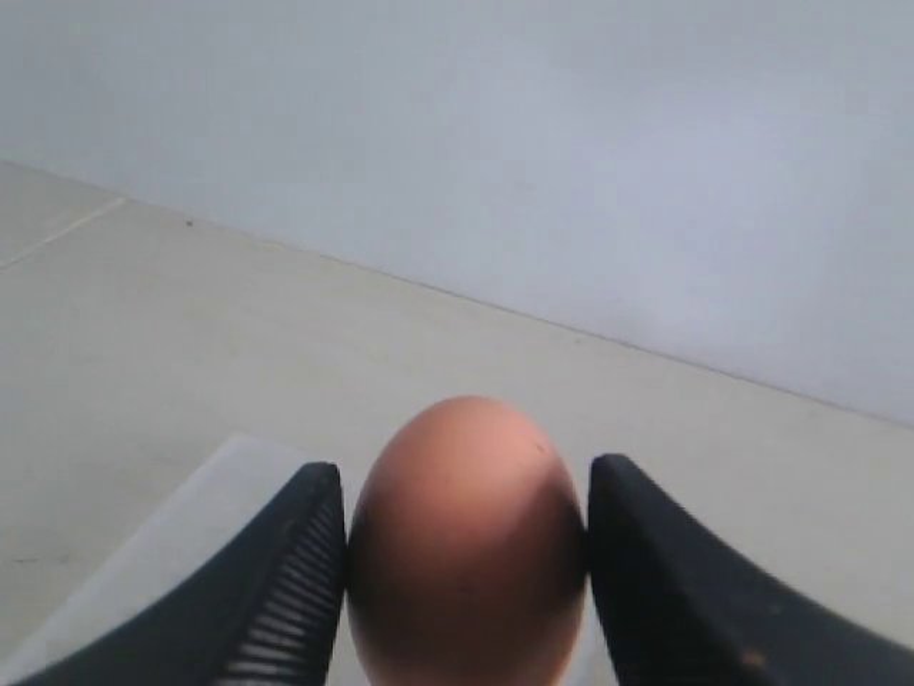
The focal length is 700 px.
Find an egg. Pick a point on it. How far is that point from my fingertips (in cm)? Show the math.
Where the fingertips would meet: at (463, 515), depth ~ 12.0 cm
Egg: at (467, 565), depth ~ 10.0 cm
Forward = object depth - fingertip depth = 10.0 - 12.0 = -2.0 cm
Right of the fingertips ~ 0.0 cm
Down from the fingertips ~ 0.1 cm
Total distance = sqrt(forward**2 + right**2 + down**2) = sqrt((-2.0)**2 + 0.0**2 + 0.1**2) = 2.0 cm
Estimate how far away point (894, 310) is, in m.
0.42
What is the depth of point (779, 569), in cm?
40.2
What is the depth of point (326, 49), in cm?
53.1
